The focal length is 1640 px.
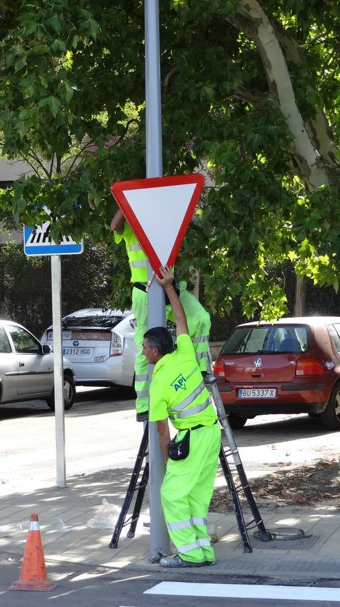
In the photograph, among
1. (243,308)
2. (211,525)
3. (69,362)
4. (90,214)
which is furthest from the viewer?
(69,362)

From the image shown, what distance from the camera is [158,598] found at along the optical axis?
9.41m

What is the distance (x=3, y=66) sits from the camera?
46.4ft

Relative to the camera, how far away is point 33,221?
14.1 meters

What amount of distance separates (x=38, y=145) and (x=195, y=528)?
203 inches

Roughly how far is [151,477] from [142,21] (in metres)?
6.04

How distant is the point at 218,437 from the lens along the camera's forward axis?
1051 cm

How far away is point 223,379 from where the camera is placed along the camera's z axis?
23.1 m

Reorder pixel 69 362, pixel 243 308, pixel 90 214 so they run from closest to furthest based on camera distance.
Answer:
pixel 90 214, pixel 243 308, pixel 69 362

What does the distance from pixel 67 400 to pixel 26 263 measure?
1590 centimetres

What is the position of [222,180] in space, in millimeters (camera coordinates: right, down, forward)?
(454, -1062, 14151)

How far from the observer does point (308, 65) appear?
1772 cm

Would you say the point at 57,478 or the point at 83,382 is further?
the point at 83,382

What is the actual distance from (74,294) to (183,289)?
33741 mm

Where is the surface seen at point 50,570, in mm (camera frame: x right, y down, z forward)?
(-790, 1756, 10798)

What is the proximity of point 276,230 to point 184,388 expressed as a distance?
907cm

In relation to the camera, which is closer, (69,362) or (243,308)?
(243,308)

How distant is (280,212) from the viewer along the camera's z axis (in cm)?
1637

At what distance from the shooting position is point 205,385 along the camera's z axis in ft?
35.3

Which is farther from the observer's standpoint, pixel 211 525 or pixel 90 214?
pixel 90 214

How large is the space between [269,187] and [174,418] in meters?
3.97

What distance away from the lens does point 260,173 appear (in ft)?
44.8

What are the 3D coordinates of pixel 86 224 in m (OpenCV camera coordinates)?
(-0.71, -0.68, 13.98)
